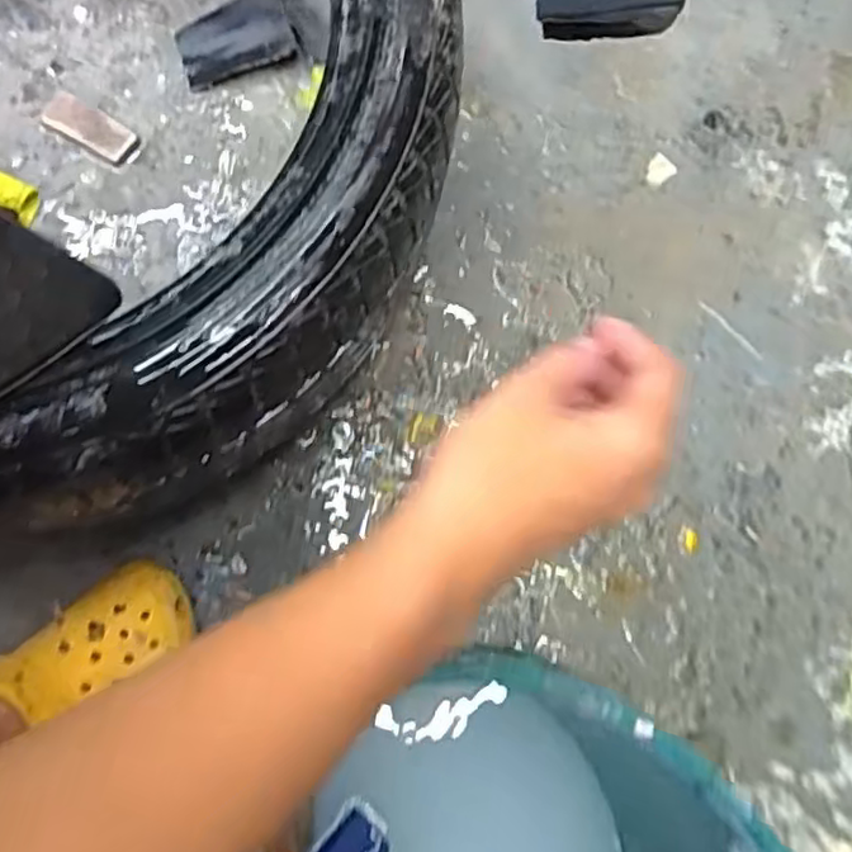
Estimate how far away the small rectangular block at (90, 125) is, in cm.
77.3
